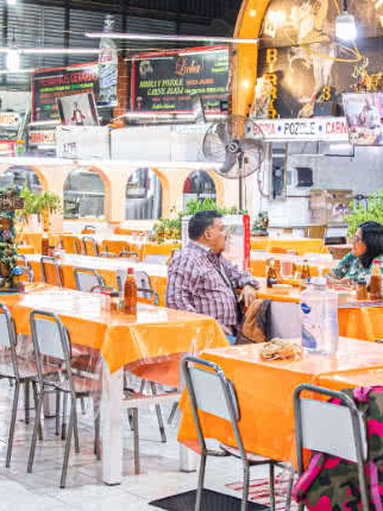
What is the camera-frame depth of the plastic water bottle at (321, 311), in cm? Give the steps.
Edges: (318, 277), (320, 355)
True span across the line of sight: about 31.1 cm
Span in pixels = sqrt((320 - 318)^2 + (355 - 277)^2) = 78 px
Focal length: about 1110 px
Depth = focal length * true span / span in pixels = 1110 * 31.1 / 78 = 442.6 cm
